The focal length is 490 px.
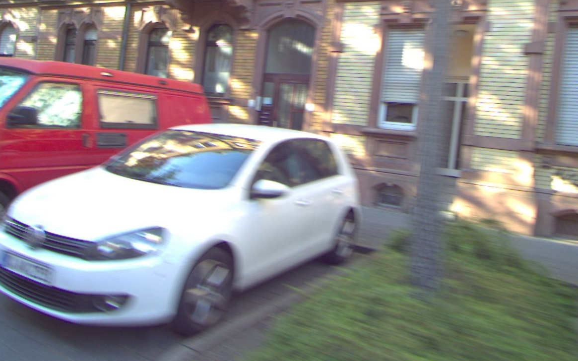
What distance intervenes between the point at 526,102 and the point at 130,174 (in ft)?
24.7

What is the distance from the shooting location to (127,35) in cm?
1402

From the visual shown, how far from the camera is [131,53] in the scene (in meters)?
14.0

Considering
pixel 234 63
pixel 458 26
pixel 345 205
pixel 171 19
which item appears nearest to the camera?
pixel 458 26

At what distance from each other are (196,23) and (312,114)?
14.2ft

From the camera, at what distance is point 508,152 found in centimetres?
905

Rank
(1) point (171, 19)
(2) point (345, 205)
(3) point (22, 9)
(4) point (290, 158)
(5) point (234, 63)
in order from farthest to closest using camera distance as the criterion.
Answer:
(3) point (22, 9) → (1) point (171, 19) → (5) point (234, 63) → (2) point (345, 205) → (4) point (290, 158)

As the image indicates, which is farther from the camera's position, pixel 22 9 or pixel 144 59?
pixel 22 9

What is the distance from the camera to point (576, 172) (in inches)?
341

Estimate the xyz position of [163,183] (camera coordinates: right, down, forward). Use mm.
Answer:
(-1023, 21, 3996)

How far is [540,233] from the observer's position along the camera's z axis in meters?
8.85

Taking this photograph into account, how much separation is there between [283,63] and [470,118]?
5.45 m

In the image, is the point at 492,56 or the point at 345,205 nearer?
the point at 345,205

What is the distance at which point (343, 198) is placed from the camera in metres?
5.56

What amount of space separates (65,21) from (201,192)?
14012mm

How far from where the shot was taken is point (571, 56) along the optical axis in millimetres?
8835

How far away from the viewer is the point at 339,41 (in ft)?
34.8

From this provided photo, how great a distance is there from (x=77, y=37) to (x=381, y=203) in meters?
10.8

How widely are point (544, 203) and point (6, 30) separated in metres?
17.7

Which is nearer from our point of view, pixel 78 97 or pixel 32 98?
pixel 32 98

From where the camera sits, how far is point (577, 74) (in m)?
8.78

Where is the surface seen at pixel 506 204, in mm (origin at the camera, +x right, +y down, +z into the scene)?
(3916, 396, 8920)

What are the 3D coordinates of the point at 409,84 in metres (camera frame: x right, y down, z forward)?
(2.50, -1.95, 10.13)
